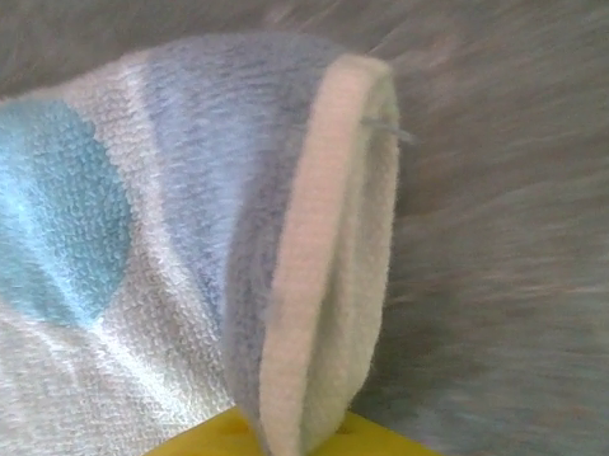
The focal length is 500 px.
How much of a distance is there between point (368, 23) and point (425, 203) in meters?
0.04

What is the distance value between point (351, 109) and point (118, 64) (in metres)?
0.05

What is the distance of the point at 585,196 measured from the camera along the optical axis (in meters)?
0.10

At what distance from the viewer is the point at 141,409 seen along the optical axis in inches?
4.35

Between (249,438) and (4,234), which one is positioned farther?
(4,234)

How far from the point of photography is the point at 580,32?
0.10 meters

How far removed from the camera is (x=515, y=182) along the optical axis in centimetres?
10.6

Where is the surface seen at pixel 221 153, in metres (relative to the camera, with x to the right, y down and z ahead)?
(-0.017, -0.015, 0.101)

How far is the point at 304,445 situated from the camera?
0.234ft

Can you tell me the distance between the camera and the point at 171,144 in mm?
103

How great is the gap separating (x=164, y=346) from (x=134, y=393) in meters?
0.01

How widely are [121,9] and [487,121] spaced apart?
82 millimetres

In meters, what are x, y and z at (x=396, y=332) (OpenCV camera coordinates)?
(0.020, 0.023, 0.111)

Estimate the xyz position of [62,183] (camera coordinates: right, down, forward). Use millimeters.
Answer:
(-52, -10, 106)

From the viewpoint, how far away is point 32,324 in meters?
0.11

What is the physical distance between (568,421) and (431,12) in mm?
94

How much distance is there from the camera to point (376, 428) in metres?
0.08

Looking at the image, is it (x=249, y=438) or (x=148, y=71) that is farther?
(x=148, y=71)

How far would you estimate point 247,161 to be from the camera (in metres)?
0.10

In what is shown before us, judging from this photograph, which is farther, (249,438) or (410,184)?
(410,184)

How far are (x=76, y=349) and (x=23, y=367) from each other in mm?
16
